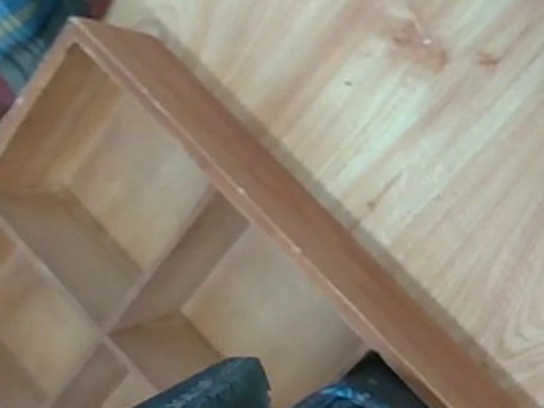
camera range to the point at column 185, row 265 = 37.3 cm
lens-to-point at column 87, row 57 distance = 38.1 cm
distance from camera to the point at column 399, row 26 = 34.9 cm
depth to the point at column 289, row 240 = 32.4 cm
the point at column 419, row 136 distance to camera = 34.6 cm
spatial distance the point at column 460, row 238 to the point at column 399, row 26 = 8.9 cm
